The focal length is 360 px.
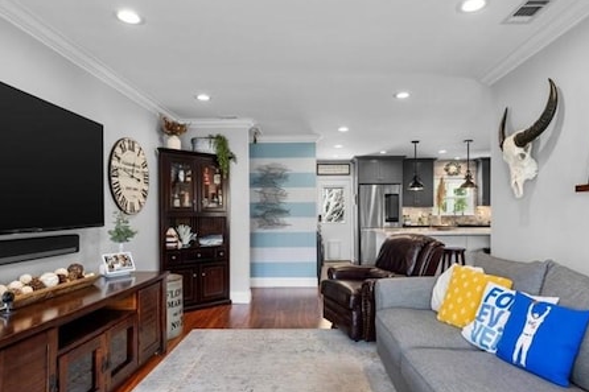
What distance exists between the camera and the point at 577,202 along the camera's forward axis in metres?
2.25

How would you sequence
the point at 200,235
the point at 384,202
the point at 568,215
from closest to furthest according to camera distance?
1. the point at 568,215
2. the point at 200,235
3. the point at 384,202

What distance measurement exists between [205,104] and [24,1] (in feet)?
7.13

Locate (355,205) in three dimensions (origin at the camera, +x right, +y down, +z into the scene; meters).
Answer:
(1.47, 0.23, 8.60)

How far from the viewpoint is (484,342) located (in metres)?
1.93

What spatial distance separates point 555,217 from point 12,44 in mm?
3756

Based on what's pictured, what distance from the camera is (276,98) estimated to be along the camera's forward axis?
4120 millimetres

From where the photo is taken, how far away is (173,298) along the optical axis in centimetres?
361

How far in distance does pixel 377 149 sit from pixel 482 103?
331 centimetres

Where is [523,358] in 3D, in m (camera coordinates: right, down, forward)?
(1.09, 0.77, 1.66)

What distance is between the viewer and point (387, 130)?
5.75 metres

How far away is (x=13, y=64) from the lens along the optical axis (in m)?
2.43

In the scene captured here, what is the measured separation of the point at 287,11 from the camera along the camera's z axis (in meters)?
2.35

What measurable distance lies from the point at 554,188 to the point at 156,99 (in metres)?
3.88

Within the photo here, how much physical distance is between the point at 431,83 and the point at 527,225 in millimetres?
1681

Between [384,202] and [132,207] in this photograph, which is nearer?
[132,207]

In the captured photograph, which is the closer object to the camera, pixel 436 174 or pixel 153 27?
pixel 153 27

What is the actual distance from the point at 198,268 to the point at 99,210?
185cm

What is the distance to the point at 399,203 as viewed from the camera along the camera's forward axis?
8.41m

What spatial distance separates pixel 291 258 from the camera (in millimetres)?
6151

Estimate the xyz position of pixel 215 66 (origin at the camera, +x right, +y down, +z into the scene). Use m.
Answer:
(-0.68, -1.12, 3.26)

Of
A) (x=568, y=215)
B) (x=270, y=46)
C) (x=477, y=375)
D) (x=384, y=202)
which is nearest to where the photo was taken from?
(x=477, y=375)

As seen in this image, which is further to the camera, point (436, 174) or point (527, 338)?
point (436, 174)
